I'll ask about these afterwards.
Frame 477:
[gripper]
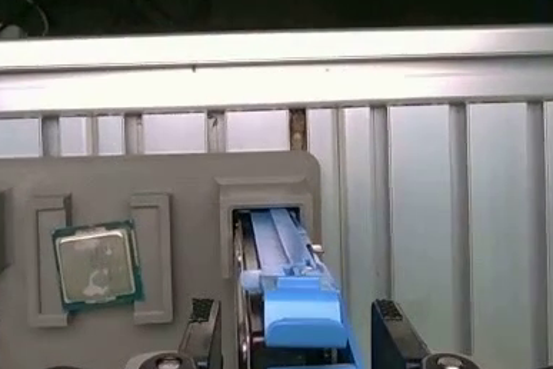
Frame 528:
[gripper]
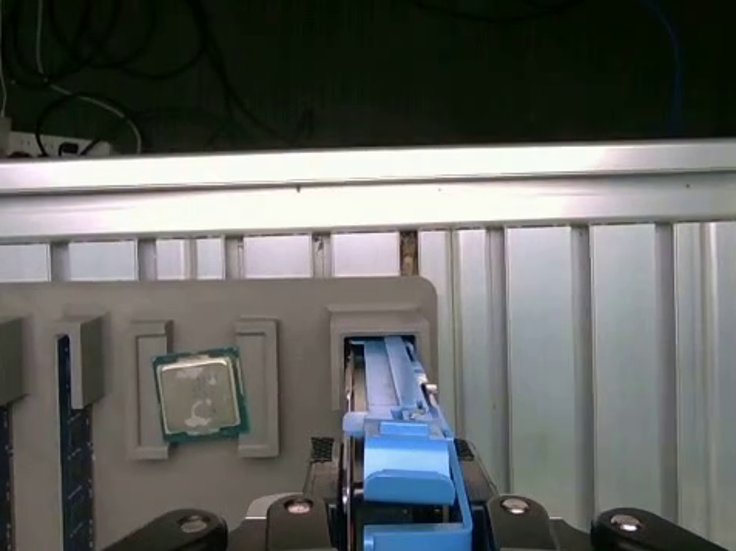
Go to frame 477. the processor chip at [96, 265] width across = 3.6cm
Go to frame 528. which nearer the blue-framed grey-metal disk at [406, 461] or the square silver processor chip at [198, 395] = the blue-framed grey-metal disk
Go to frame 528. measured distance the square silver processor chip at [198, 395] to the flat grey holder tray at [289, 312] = 5.2cm
